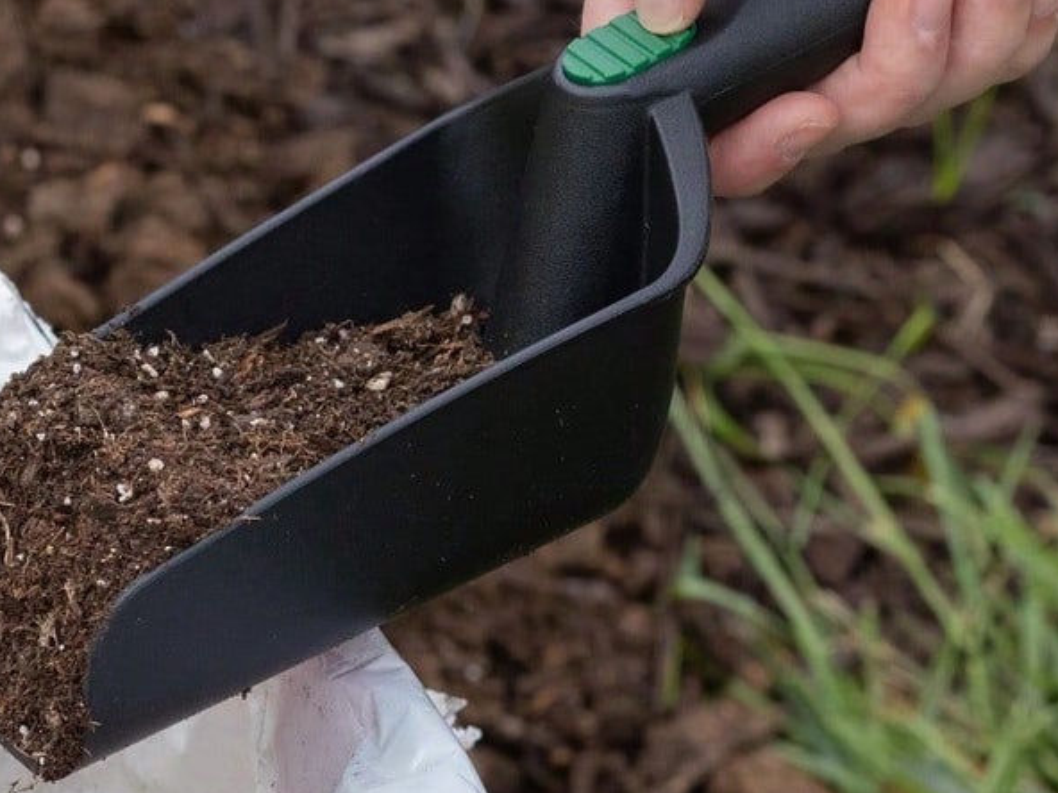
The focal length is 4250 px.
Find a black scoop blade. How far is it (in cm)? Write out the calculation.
Position in the image: (424, 456)
Endpoints: (93, 756), (687, 104)
Apparent span = sqrt((687 - 93)^2 + (756 - 104)^2) = 882 px
Actual span ≈ 18.0 cm
Distance = focal length * actual span / apparent span = 4250 * 18.0 / 882 = 86.7 cm
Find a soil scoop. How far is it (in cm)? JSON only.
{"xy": [576, 249], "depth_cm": 90.1}
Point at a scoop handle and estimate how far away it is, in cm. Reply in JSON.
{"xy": [828, 4], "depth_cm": 93.1}
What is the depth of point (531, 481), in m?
0.877
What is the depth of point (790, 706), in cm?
124.5
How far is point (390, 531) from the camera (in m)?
0.858
